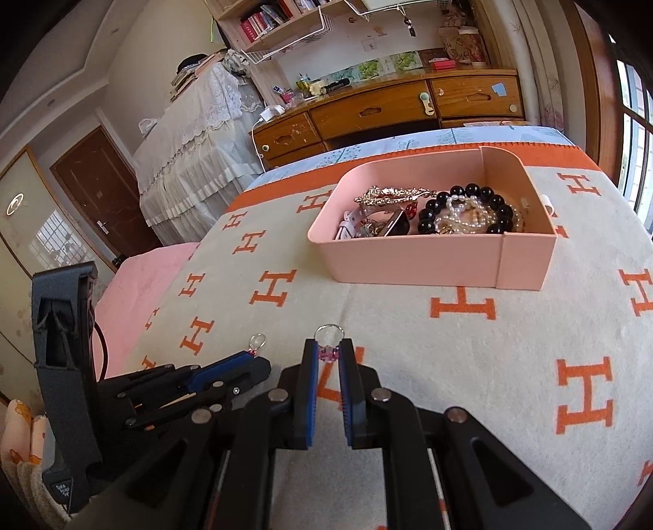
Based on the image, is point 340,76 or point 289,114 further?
point 340,76

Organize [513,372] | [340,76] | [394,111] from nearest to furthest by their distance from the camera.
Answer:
[513,372] → [394,111] → [340,76]

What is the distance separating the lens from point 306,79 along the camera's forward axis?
1105 mm

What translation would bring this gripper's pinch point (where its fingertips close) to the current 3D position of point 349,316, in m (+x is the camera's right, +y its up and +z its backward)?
(0.015, 0.010, -0.057)

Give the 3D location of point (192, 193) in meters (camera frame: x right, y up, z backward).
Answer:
(-0.860, 0.556, -1.349)

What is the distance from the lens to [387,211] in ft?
0.699

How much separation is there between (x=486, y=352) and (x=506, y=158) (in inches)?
6.82

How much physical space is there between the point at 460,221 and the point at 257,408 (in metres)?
0.198

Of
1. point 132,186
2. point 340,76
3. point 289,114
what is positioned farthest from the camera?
point 132,186

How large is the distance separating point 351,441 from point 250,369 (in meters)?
0.113

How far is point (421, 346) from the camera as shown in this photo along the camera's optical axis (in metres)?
0.146

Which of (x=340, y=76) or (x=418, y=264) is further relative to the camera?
(x=340, y=76)

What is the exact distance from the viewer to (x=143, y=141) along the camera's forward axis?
56.80 inches

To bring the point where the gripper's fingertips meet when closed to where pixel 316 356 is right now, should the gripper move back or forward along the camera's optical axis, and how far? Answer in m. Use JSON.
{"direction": "back", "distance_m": 0.023}

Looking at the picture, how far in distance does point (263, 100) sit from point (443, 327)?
58.60 inches

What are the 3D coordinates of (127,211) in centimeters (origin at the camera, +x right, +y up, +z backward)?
(-255.7, 88.8, -233.5)

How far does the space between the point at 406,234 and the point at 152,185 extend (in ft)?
7.034

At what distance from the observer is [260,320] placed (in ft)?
0.732

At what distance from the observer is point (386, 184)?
25.3 cm

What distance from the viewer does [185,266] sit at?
1.303 feet

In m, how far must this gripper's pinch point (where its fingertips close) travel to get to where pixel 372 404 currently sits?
0.056

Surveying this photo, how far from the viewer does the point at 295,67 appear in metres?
1.080

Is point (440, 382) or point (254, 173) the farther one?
point (254, 173)

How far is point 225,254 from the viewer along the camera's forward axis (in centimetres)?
34.7

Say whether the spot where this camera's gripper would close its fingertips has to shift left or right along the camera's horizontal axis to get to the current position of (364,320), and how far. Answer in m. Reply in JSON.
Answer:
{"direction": "right", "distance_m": 0.025}

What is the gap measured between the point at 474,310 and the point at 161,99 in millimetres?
2163

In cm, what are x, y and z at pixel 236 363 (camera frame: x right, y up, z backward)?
(-6.9, -6.2, -17.3)
